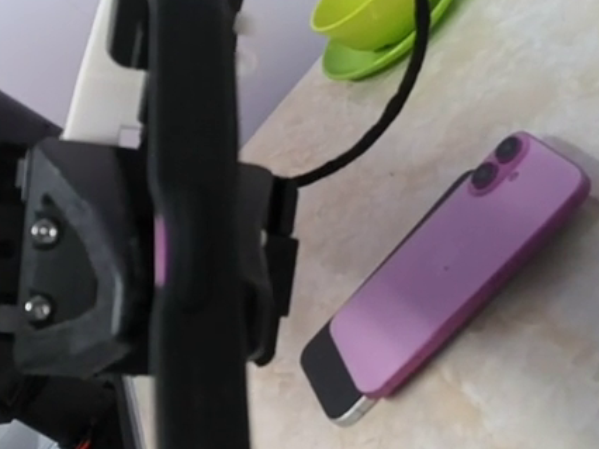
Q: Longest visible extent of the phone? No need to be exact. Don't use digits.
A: seven inches
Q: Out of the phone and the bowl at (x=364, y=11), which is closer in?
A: the phone
